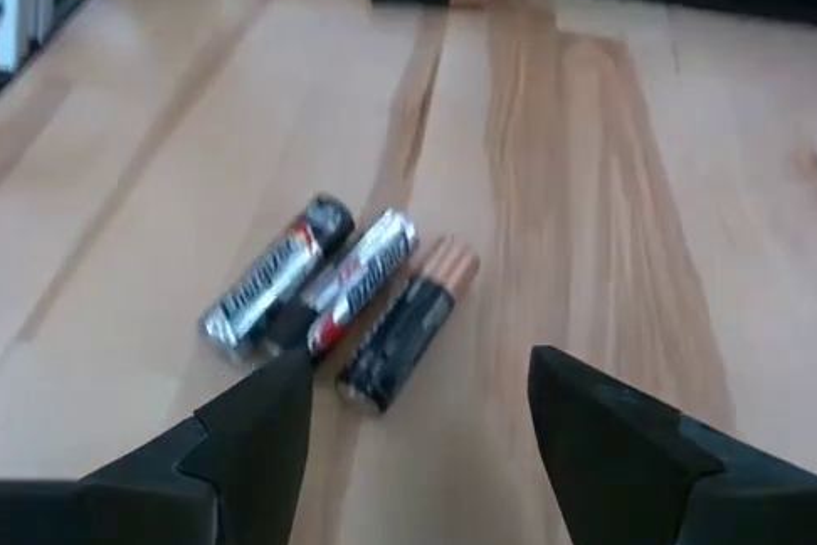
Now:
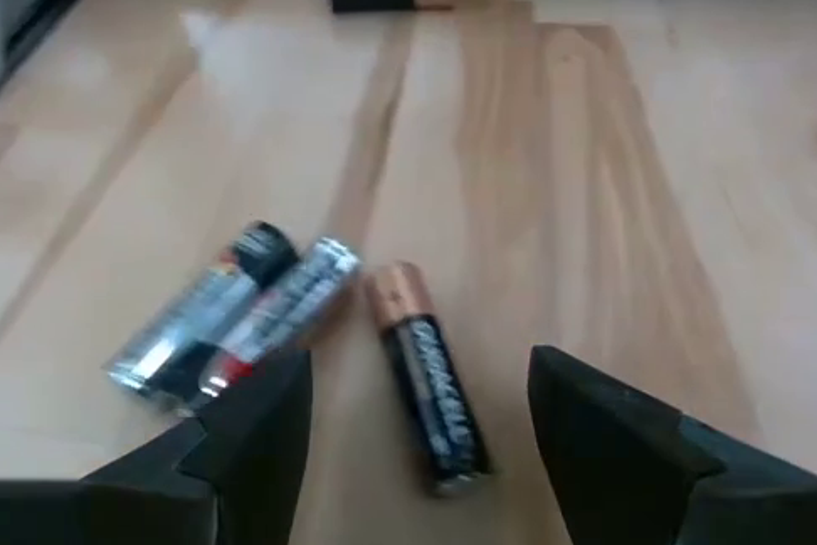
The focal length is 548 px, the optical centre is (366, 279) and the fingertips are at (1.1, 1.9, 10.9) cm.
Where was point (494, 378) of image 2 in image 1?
[513, 351]
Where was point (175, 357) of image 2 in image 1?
[262, 314]
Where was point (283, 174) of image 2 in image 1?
[328, 154]
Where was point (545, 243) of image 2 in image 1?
[560, 233]
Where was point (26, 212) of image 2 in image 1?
[82, 167]
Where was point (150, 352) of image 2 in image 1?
[237, 306]
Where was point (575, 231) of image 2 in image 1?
[587, 223]
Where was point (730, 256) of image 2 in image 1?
[717, 256]
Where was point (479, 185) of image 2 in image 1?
[505, 178]
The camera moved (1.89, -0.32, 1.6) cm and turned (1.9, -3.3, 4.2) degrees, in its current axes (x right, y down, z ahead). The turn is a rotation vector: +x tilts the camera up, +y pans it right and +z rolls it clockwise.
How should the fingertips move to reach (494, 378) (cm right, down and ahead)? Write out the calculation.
Match in image 1: (513, 351)
Lens distortion: small
With the camera's turn undone = (513, 351) rotated by (-1.9, 3.3, -4.2) degrees = (554, 359)
Shift in x = 554 - 494 = 60 px
Pixels from centre = 554 - 366 = 188 px
Depth = (focal length × move right - pixels from centre × move ahead) / shift = (548 × 1.89 - 188 × 1.6) / 60 = (1035.72 - 300.8) / 60 = 734.92 / 60 = 12.2 cm
Right of the camera = (x - centre x) × depth / focal length = (494 - 366) × 12.2 / 548 = 2.8 cm
Down from the camera = (y - centre y) × depth / focal length = (378 - 279) × 12.2 / 548 = 2.2 cm
From the fingertips = (right, down, depth) - fingertips = (2.8, 2.2, 12.2) - (1.1, 1.9, 10.9) = (1.7, 0.3, 1.3) cm
Would closing now pinch that exact spot? maybe
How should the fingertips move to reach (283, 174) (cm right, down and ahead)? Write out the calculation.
Match in image 1: (328, 154)
Lens distortion: small
With the camera's turn undone = (328, 154) rotated by (-1.9, 3.3, -4.2) degrees = (351, 175)
Shift in x = 351 - 283 = 68 px
Pixels from centre = 351 - 366 = -15 px
Depth = (focal length × move right - pixels from centre × move ahead) / shift = (548 × 1.89 - (-15) × 1.6) / 68 = (1035.72 - (-24)) / 68 = 1059.72 / 68 = 15.6 cm
Right of the camera = (x - centre x) × depth / focal length = (283 - 366) × 15.6 / 548 = -2.4 cm
Down from the camera = (y - centre y) × depth / focal length = (174 - 279) × 15.6 / 548 = -3.0 cm
From the fingertips = (right, down, depth) - fingertips = (-2.4, -3.0, 15.6) - (1.1, 1.9, 10.9) = (-3.5, -4.9, 4.7) cm
Would closing now pinch that exact spot? no
